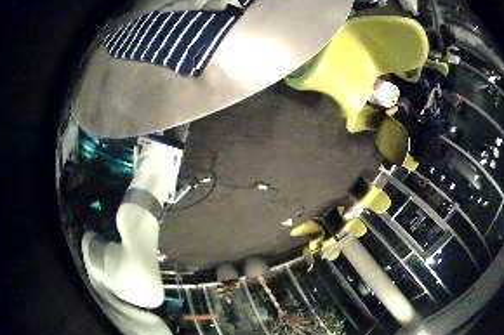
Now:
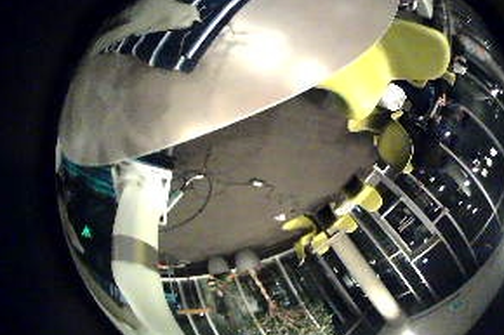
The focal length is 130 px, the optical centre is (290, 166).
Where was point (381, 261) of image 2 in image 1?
[394, 265]
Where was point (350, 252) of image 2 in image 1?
[361, 257]
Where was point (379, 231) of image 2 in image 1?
[390, 233]
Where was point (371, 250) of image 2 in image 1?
[383, 255]
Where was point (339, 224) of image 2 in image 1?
[348, 228]
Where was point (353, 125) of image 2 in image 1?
[352, 126]
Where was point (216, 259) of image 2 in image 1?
[225, 266]
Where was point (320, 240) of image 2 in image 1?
[330, 245]
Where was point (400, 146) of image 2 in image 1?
[399, 142]
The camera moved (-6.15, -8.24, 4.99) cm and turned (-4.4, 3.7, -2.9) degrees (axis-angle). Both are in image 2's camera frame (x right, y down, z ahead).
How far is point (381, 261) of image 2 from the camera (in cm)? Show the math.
Same point in image 1: (394, 265)
Lens distortion: too large to triangulate
Estimated depth: about 425.6 cm
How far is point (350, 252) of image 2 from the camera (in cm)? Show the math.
Same point in image 1: (361, 257)
Lens distortion: too large to triangulate
Estimated depth: about 274.7 cm
